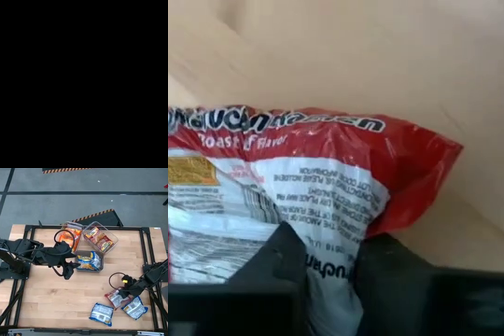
Input: Give the depth of the red-and-white crinkly plastic noodle packet at pixel (280, 197) relative to the camera.
Output: It's 9.0 centimeters away.
Input: Let me know the depth of the surface at (318, 216).
Output: Somewhere near 8.1 centimeters.
Input: Quick one: depth of the surface at (370, 250)?
Output: The camera is 7.2 centimeters from the surface at (370, 250).
Input: Depth to the surface at (494, 269), please.
Output: 11.8 centimeters.
Input: Looking at this photo, what's the depth of the surface at (326, 242)?
Output: Maybe 7.8 centimeters.
Input: Depth estimate for the surface at (358, 50), please.
Output: The surface at (358, 50) sits about 12.6 centimeters away.
